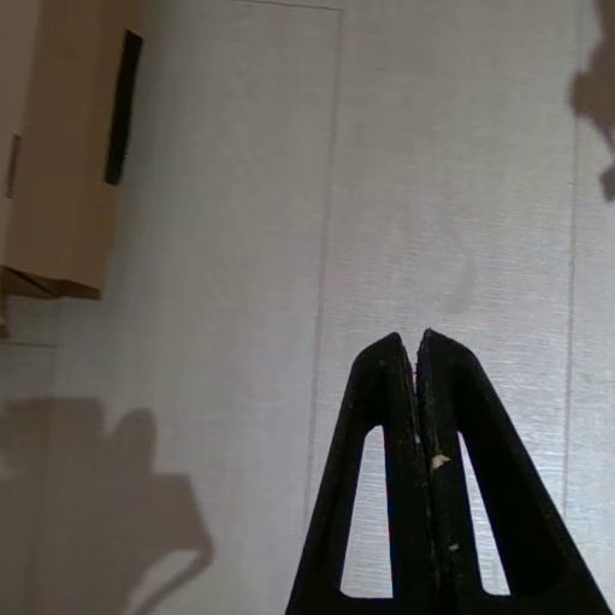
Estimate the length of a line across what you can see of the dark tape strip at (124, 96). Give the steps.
Actual size: about 11.7 cm
Opposite edges: (111, 185), (134, 31)
Apparent size = sqrt((134 - 111)^2 + (185 - 31)^2) = 156 px
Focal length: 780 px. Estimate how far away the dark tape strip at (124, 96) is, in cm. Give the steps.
Depth = focal length * actual size / apparent size = 780 * 11.7 / 156 = 58.5 cm
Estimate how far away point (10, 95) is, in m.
0.497
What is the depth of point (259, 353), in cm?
62.9
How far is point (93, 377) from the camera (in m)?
0.617
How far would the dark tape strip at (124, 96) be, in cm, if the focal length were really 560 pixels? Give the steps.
Depth = focal length * actual size / apparent size = 560 * 11.7 / 156 = 42.0 cm
